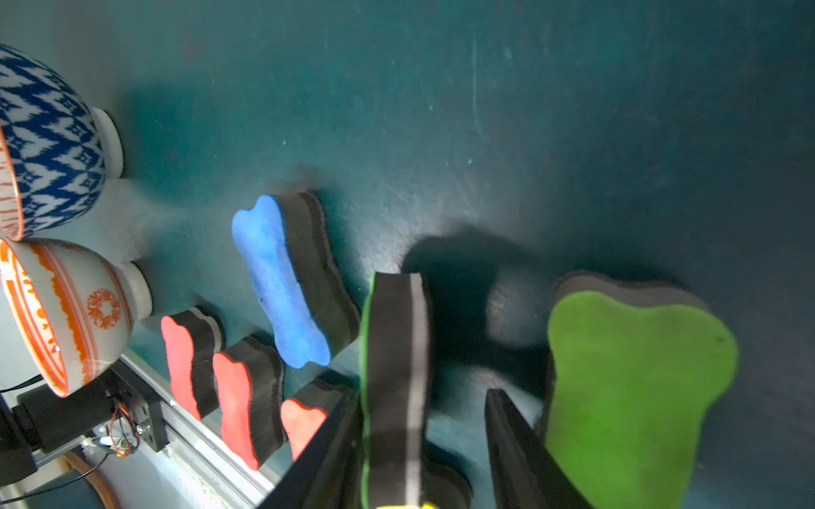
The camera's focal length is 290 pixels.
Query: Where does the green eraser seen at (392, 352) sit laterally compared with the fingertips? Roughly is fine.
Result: Just about 1cm to the left.
